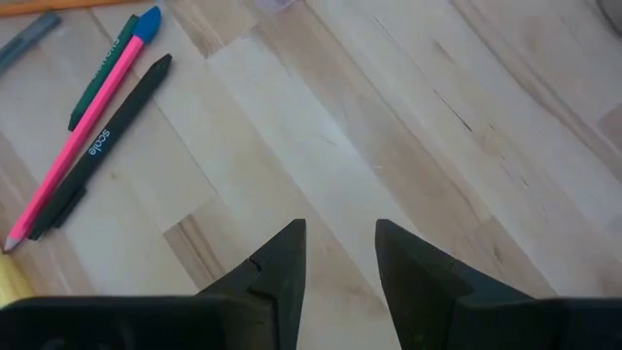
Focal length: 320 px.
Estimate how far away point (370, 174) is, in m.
0.202
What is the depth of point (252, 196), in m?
0.202
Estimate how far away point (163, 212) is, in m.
0.202
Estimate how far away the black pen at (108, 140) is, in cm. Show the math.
True size: about 14.5 cm
Edges: (34, 239), (171, 58)
Apparent size = sqrt((171 - 34)^2 + (239 - 58)^2) = 227 px
Depth = focal length * true size / apparent size = 320 * 14.5 / 227 = 20.4 cm
